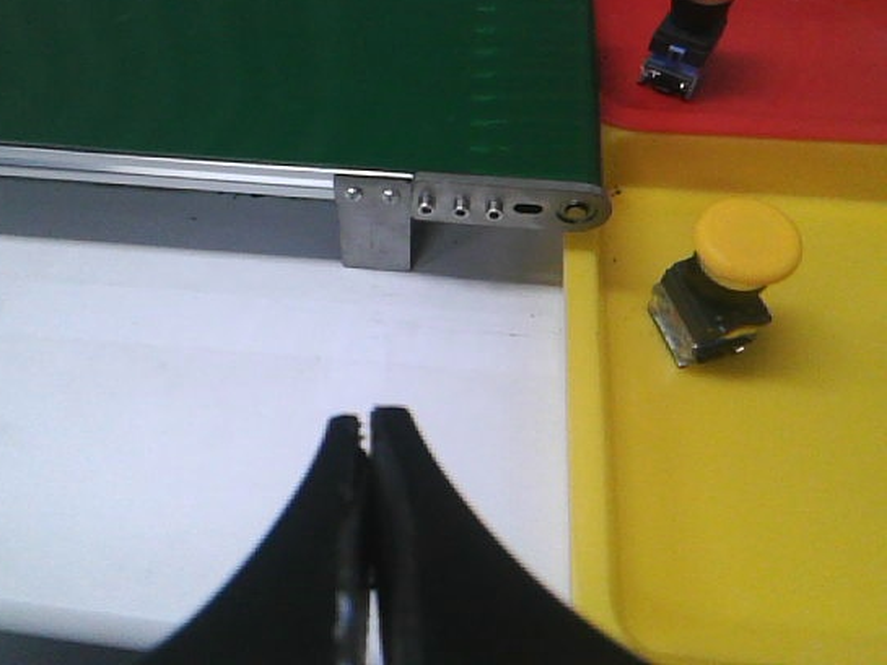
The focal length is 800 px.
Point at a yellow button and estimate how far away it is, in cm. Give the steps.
Location: (747, 243)
Endpoints: (748, 199), (748, 290)
Size in the image = 290 − 199 = 91 px
Actual size ≈ 3.6 cm
Depth = focal length × actual size ÷ size in the image = 800 × 3.6 ÷ 91 = 31.6 cm
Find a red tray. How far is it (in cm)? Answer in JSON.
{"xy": [798, 64], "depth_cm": 45.0}
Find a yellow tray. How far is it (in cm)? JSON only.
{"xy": [729, 477], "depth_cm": 32.4}
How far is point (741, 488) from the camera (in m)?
0.321
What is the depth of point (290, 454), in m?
0.339
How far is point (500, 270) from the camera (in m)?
0.385
